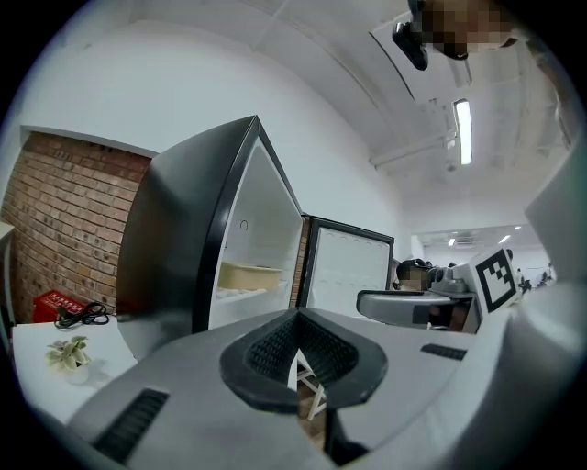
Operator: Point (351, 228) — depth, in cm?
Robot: ~53.5 cm
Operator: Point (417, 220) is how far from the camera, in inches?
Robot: ~105.6 in
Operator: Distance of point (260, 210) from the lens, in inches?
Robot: ~18.4 in
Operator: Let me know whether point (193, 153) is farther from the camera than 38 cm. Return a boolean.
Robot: False
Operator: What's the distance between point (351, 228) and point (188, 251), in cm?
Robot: ~53.6 cm
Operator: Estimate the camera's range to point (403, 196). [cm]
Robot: ~297.5 cm
